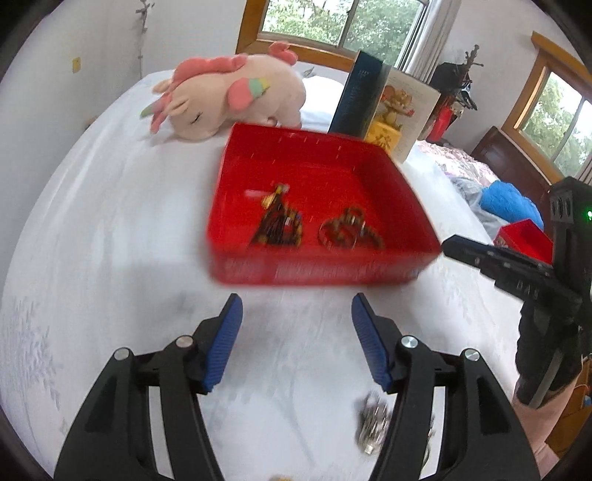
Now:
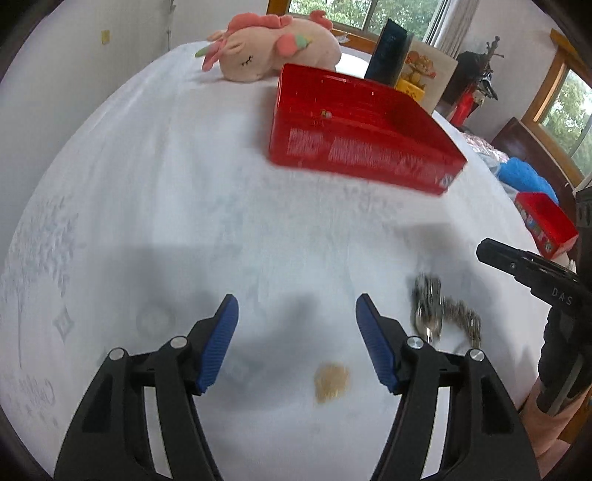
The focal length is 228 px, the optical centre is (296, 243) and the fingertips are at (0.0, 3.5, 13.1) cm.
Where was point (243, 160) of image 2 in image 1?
[185, 274]
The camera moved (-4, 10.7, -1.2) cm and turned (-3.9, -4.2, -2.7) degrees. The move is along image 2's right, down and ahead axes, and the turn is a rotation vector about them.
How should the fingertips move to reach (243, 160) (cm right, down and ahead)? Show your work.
Same point in image 1: (185, 274)
Lens distortion: too large to triangulate
Depth ≈ 23.2 cm
Right of the camera ≈ -5.8 cm
Down from the camera ≈ -9.0 cm
From the fingertips = (right, down, depth) - fingertips = (-5.8, -9.0, 23.2) - (0.0, 3.5, 13.1) = (-5.8, -12.5, 10.1) cm
If I closed now, would that point be between the fingertips? no
